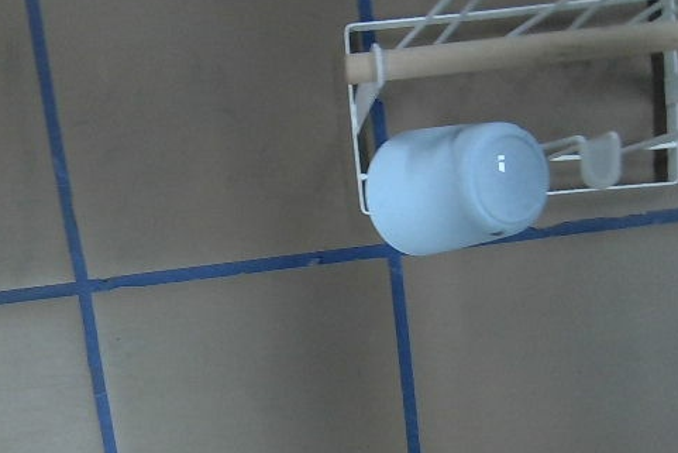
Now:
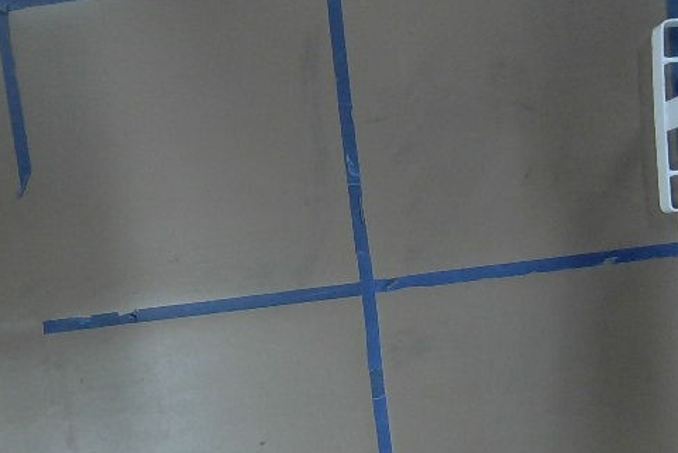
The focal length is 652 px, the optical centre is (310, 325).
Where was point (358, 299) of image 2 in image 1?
[75, 299]
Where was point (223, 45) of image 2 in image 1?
out of view
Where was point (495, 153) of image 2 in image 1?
[199, 155]
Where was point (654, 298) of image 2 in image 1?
[360, 298]
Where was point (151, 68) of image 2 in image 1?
out of view
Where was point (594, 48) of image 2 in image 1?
[291, 51]
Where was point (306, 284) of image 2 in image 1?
[23, 284]
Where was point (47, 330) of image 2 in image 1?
out of view
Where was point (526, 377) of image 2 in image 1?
[240, 374]
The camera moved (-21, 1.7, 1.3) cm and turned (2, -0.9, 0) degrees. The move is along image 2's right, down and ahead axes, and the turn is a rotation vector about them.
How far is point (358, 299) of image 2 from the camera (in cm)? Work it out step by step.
Same point in image 1: (75, 299)
Lens distortion: small
With the camera's turn undone = (75, 299) rotated by (-2, 0.9, 0) degrees = (87, 322)
Parallax in x = 87 - 358 = -271 px
Pixels from centre = 87 - 310 = -223 px
Depth = (focal length × move right - pixels from centre × move ahead) / parallax = (652 × (-21) - (-223) × 1.3) / (-271) = (-13692 - (-289.9)) / (-271) = -13402.1 / (-271) = 49.5 cm
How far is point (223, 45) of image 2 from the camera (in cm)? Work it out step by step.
Same point in image 1: out of view, so can't triangulate
Depth by eye ≈ 47.5 cm
